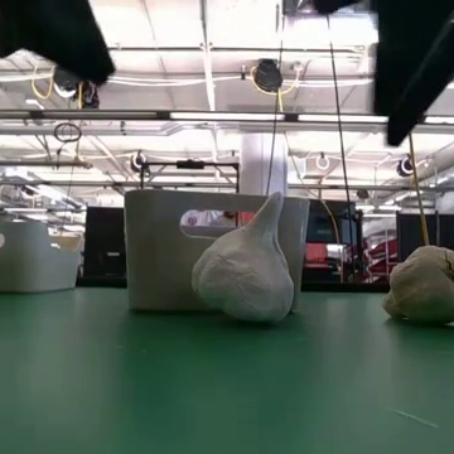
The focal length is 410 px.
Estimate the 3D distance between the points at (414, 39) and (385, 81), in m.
0.02
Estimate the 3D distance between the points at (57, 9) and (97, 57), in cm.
4.0
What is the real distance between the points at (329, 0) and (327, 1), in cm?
0.2
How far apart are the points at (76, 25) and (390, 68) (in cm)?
22.3
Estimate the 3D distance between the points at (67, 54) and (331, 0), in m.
0.21
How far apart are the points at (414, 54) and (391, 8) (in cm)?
2.7
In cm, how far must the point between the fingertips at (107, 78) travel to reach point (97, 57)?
2.4
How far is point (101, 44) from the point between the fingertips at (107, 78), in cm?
2.8
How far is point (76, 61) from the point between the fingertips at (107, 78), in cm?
3.0
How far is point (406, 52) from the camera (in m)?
0.21
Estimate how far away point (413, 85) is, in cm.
21.6
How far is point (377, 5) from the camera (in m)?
0.22
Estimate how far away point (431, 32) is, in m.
0.21
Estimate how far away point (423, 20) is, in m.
0.21
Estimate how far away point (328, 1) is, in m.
0.30
